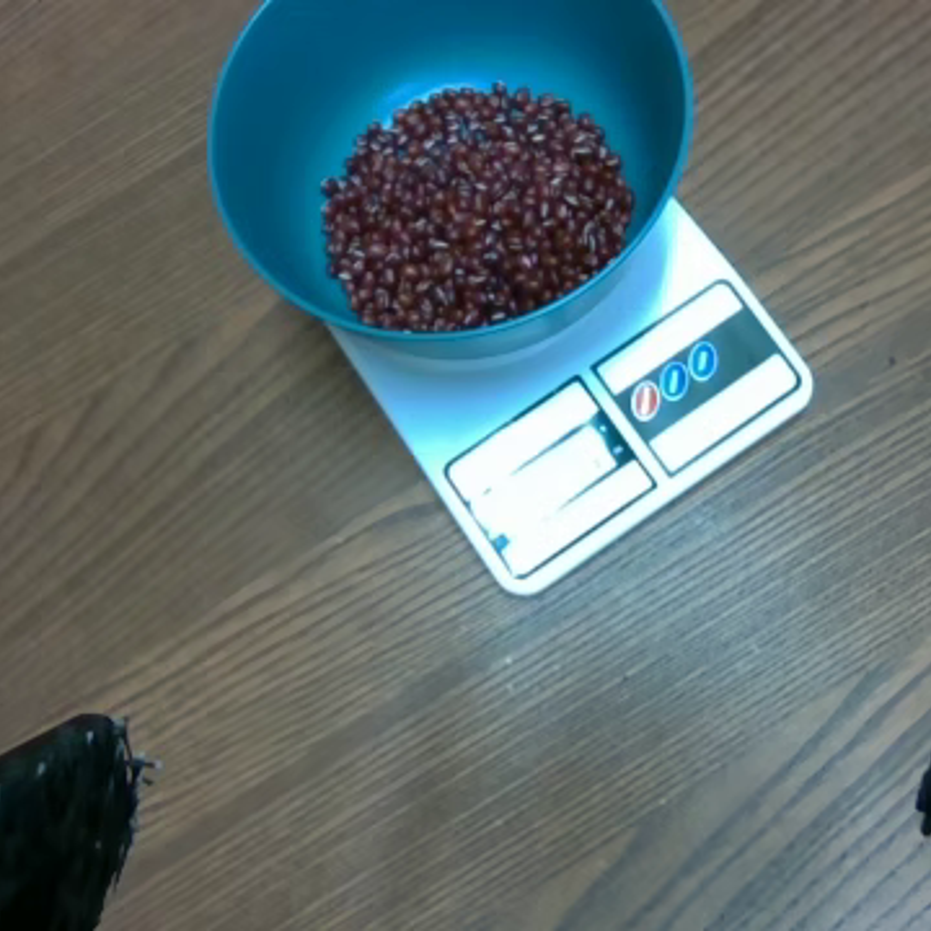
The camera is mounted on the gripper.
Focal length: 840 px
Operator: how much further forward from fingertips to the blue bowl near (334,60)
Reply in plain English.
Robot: Still 300 mm.
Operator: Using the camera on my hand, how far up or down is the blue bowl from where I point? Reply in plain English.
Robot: Moving 71 mm up aligns it.
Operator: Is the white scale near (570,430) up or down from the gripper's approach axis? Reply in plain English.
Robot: Shift down.
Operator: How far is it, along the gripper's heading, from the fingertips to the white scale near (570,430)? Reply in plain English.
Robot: That'd be 244 mm.
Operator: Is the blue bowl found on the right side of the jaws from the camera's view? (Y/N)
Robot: N
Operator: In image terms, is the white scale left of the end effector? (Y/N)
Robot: N
